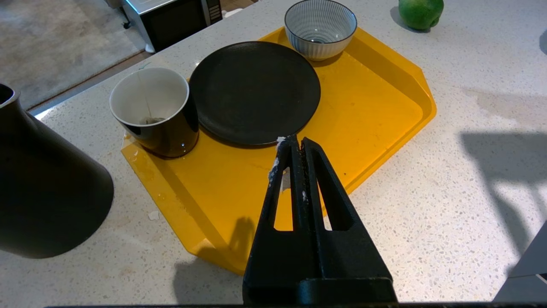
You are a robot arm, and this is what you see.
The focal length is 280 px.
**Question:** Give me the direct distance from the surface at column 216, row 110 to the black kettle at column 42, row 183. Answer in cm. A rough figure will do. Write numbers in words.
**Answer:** Twenty-two centimetres.

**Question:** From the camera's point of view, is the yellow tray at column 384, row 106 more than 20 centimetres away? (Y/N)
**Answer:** Y.

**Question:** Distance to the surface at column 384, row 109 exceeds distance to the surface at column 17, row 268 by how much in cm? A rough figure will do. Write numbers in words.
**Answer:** Eleven centimetres.

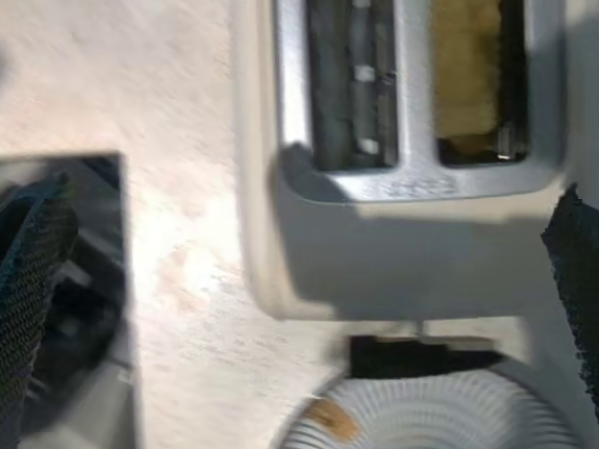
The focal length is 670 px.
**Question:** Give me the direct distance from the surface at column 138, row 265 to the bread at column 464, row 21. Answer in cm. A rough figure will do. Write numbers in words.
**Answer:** Twenty-five centimetres.

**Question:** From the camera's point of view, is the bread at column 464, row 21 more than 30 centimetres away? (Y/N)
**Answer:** N.

